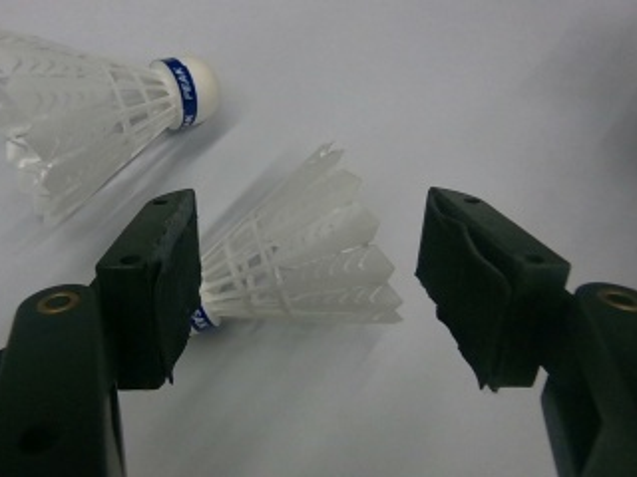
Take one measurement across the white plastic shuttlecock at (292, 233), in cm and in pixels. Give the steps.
Actual size ≈ 4.4 cm
Endpoints: (290, 177), (297, 318)
Size in pixels = √((297 - 290)² + (318 - 177)²) = 141 px
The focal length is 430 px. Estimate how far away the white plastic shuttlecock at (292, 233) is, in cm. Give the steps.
Depth = focal length × actual size / size in pixels = 430 × 4.4 / 141 = 13.4 cm
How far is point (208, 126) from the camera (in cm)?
18.3
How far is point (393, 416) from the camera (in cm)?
16.2
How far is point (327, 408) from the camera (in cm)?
15.9
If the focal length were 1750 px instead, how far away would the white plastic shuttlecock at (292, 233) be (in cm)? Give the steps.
Depth = focal length × actual size / size in pixels = 1750 × 4.4 / 141 = 54.6 cm
